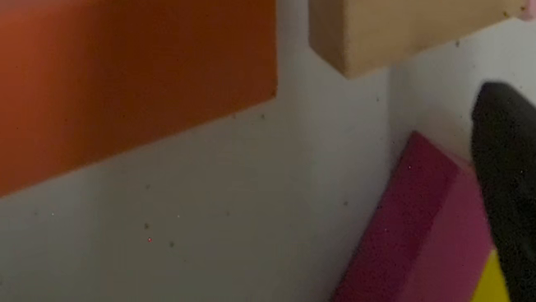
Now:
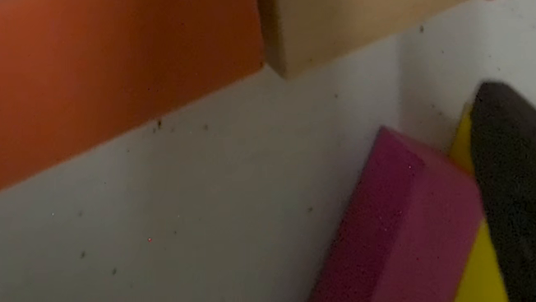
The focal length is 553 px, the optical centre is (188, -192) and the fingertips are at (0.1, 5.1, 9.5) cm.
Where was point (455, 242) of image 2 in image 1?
[473, 252]
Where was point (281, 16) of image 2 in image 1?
[349, 19]
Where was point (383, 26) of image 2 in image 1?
[435, 36]
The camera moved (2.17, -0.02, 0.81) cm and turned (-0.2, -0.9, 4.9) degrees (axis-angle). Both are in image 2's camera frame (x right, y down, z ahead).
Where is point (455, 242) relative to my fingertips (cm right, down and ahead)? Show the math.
Same point in image 1: (473, 252)
Lens distortion: small
With the camera's turn undone = (473, 252) rotated by (0.2, 0.9, -4.9) degrees = (520, 226)
Parallax in x = 520 - 455 = 65 px
Pixels from centre = 520 - 188 = 332 px
Depth = (focal length · move right - pixels from centre · move ahead) / parallax = (553 · 2.17 - 332 · 0.81) / 65 = (1200.01 - 268.92) / 65 = 931.09 / 65 = 14.3 cm
Right of the camera ≈ 6.9 cm
Down from the camera ≈ 10.5 cm
Offset = (right, down, depth) - fingertips = (6.9, 10.5, 14.3) - (0.1, 5.1, 9.5) = (6.8, 5.4, 4.8) cm
Between the fingers? no
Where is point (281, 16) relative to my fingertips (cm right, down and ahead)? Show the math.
Same point in image 1: (349, 19)
Lens distortion: small
With the camera's turn undone = (349, 19) rotated by (0.2, 0.9, -4.9) degrees = (376, 3)
Parallax in x = 376 - 281 = 95 px
Pixels from centre = 376 - 188 = 188 px
Depth = (focal length · move right - pixels from centre · move ahead) / parallax = (553 · 2.17 - 188 · 0.81) / 95 = (1200.01 - 152.28) / 95 = 1047.73 / 95 = 11.0 cm
Right of the camera ≈ 1.9 cm
Down from the camera ≈ 3.9 cm
Offset = (right, down, depth) - fingertips = (1.9, 3.9, 11.0) - (0.1, 5.1, 9.5) = (1.8, -1.2, 1.5) cm
Between the fingers? no
